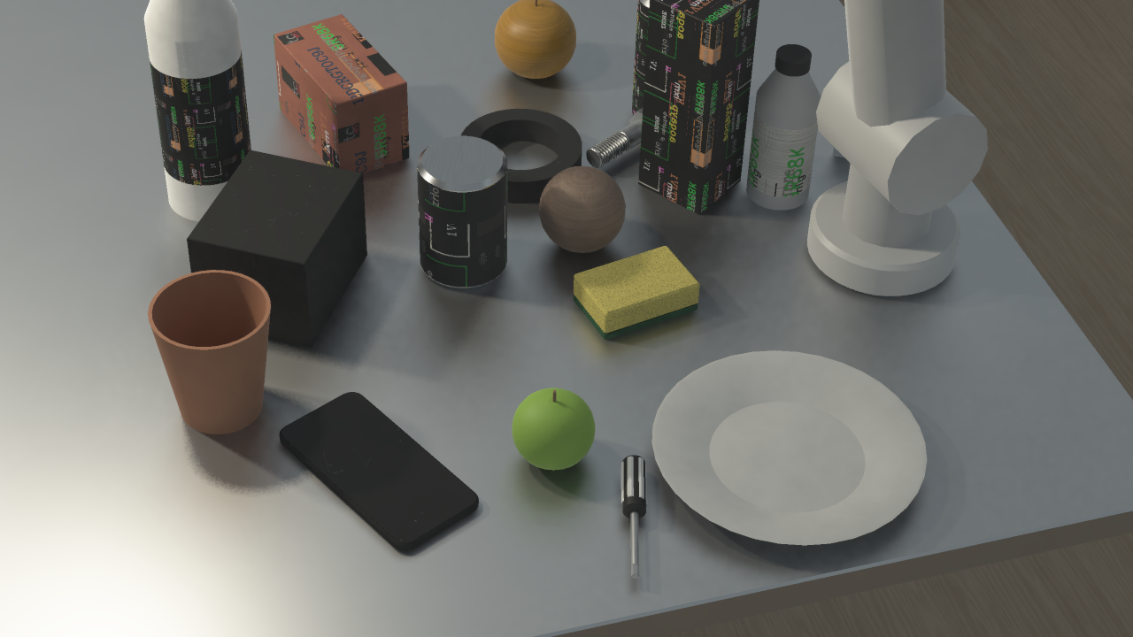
[request] how wide is the cup at pixel <220, 372>, more than 0.2 meters? True or false?
[reply] false
[request] Judging by the image, how wide do you think the ball at pixel <581, 209> is? Measure in metres. Answer in a sentence.
[reply] The real-world width of the ball at pixel <581, 209> is close to 0.07 meters.
[request] Which item takes up more length in the real world, the cup at pixel <220, 372> or the sponge at pixel <635, 292>? Answer in a sentence.
[reply] Setting the cup at pixel <220, 372> against the sponge at pixel <635, 292>, the bigger one is the cup.
[request] how far between the box at pixel <287, 238> and the cup at pixel <220, 372>
Measure in metres. Answer in a sentence.
[reply] As the crow flies, the box at pixel <287, 238> to the cup at pixel <220, 372> is 0.15 meters.
